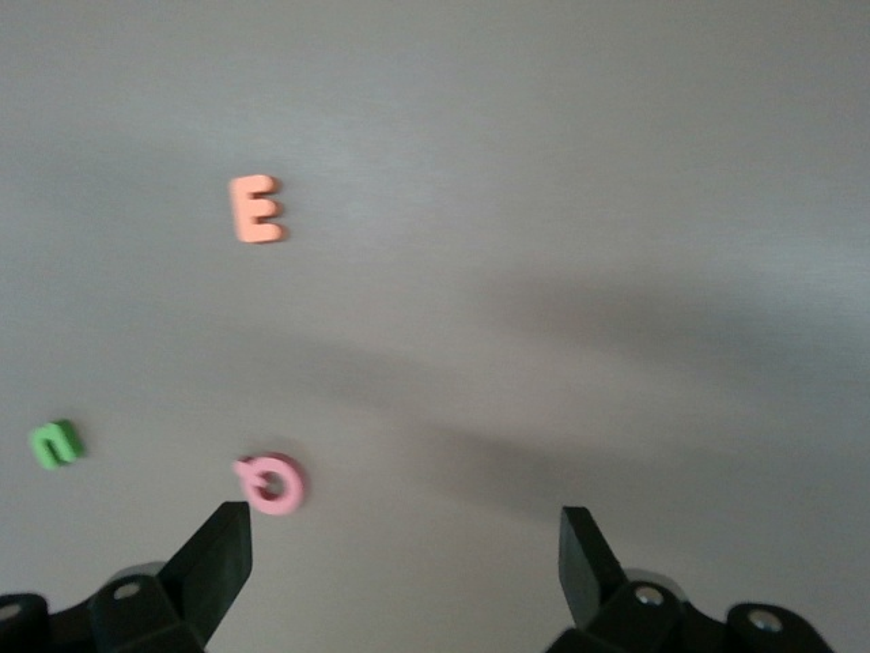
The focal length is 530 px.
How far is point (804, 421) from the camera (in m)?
0.24
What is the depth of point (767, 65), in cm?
21.5
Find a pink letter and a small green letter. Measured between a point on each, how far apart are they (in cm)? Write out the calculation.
Pink letter: pixel (272, 483), depth ≈ 28.6 cm
Small green letter: pixel (55, 444), depth ≈ 30.5 cm
Difference across the image ≈ 13.5 cm
Depth difference = 30.5 - 28.6 = 1.9 cm
Distance = sqrt(difference across the image^2 + depth difference^2) = sqrt(13.5^2 + 1.9^2) = 13.6 cm
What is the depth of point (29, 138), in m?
0.28
